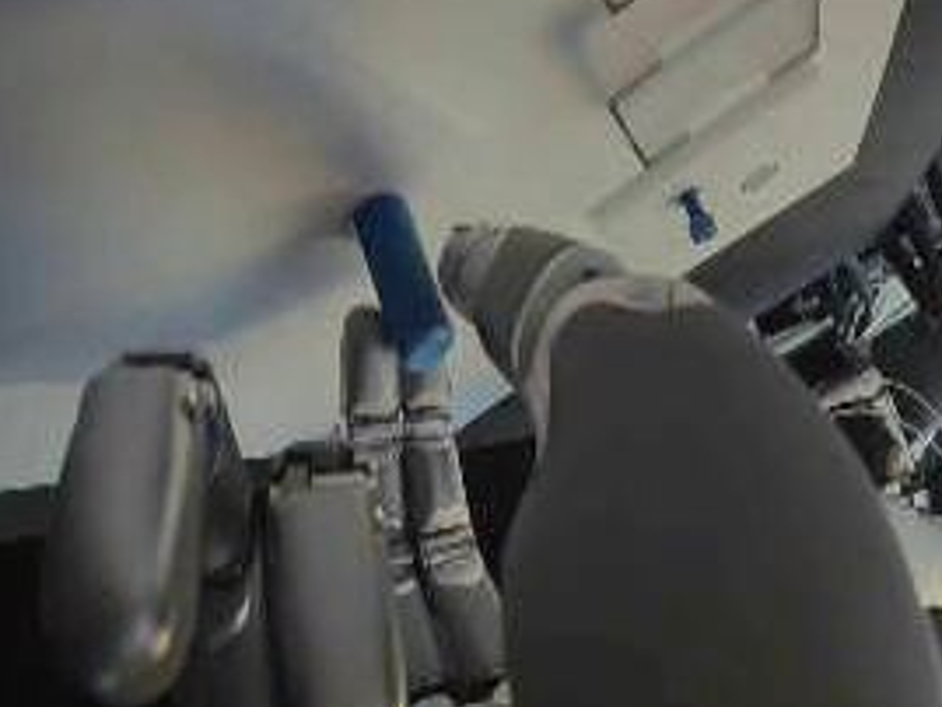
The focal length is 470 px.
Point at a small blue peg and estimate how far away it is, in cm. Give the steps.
Pixel: (397, 278)
Edges: (374, 198), (430, 364)
Span in pixels = √((430 − 374)² + (364 − 198)²) = 175 px
Real span ≈ 4.5 cm
Distance = focal length × real span / span in pixels = 470 × 4.5 / 175 = 12.1 cm
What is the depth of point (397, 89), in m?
0.104
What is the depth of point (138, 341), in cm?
12.0
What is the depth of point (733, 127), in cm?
17.3
